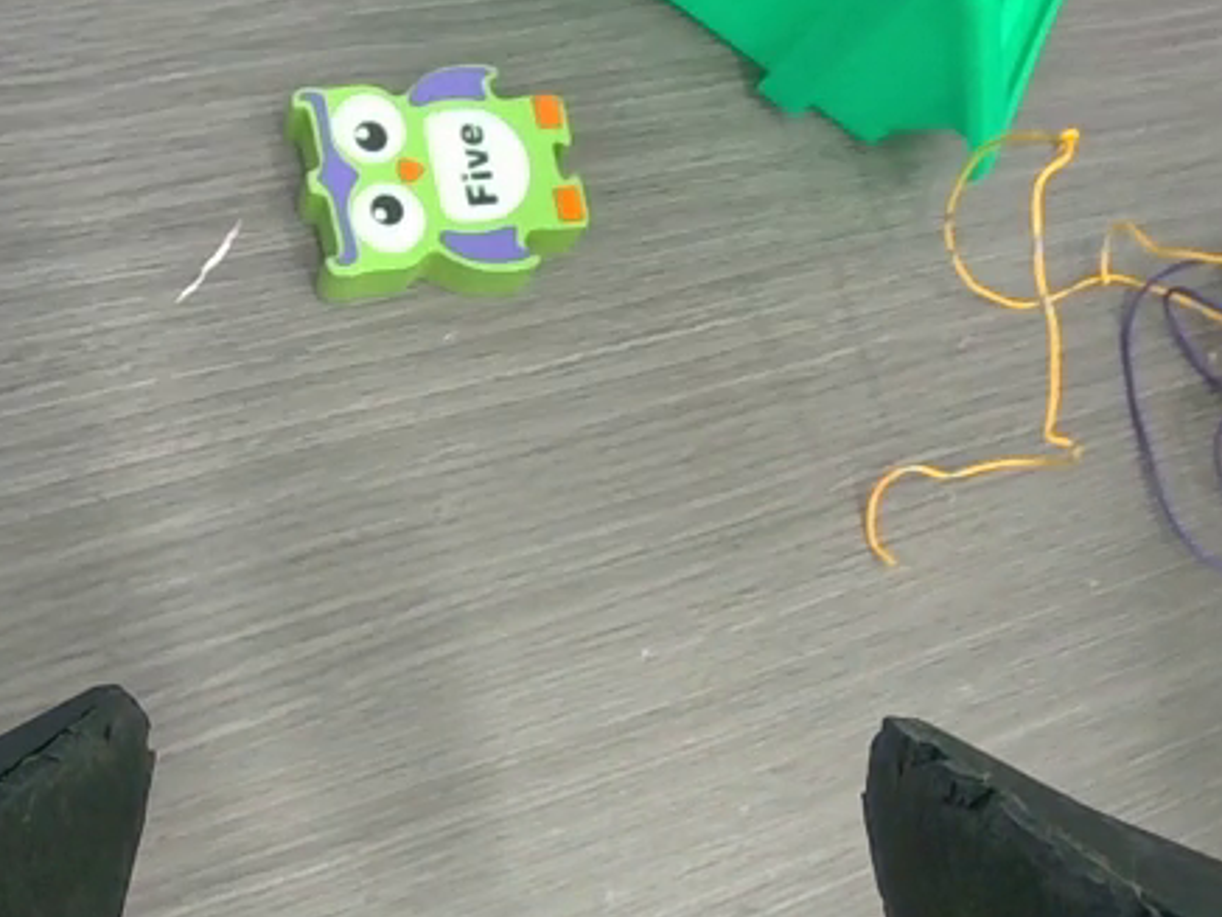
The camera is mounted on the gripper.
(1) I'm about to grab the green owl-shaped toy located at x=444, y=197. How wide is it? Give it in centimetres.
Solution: 6.5 cm
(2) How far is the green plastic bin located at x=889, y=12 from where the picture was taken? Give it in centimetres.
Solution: 29.9 cm
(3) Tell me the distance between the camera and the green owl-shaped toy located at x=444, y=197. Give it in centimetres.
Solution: 29.8 cm
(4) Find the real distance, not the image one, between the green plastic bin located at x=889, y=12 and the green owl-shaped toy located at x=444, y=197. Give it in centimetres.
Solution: 12.0 cm
